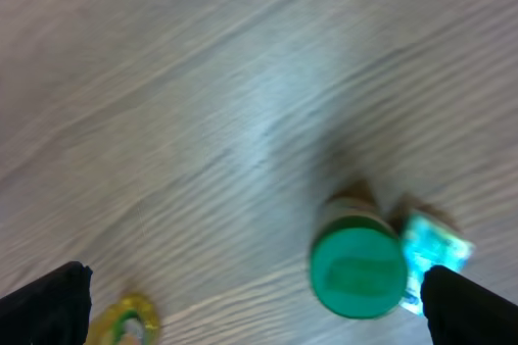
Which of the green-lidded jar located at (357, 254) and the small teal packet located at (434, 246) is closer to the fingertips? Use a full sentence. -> Considering the small teal packet located at (434, 246) and the green-lidded jar located at (357, 254), the one nearest the gripper tips turns out to be the green-lidded jar.
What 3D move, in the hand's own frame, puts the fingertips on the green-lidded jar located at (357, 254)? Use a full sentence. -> Using the gripper's own axes, the move from the fingertips to the green-lidded jar located at (357, 254) is 5.9 centimeters right, 7.3 centimeters down and 9.7 centimeters forward.
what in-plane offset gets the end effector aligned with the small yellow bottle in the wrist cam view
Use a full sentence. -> In the wrist camera view, aligning the jaws with the small yellow bottle takes a move of 13.3 centimeters left and 20.3 centimeters down.
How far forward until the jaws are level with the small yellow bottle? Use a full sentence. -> Ignoring sideways offset, the small yellow bottle is ahead of the fingertips along the gripper's pointing direction by 14.6 centimeters.
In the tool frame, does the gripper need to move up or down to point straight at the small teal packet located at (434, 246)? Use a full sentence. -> In the gripper's frame, the vertical direction toward the small teal packet located at (434, 246) is down.
